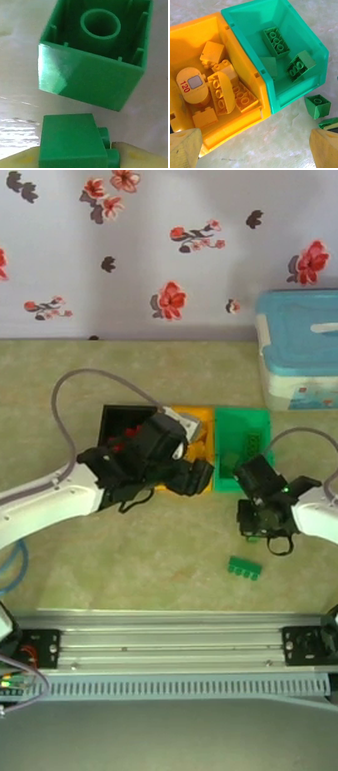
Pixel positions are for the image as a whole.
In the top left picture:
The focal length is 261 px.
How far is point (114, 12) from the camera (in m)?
0.092
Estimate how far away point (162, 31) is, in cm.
10.1
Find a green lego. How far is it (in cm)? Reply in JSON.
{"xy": [69, 152], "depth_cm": 7.3}
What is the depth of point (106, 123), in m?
0.109
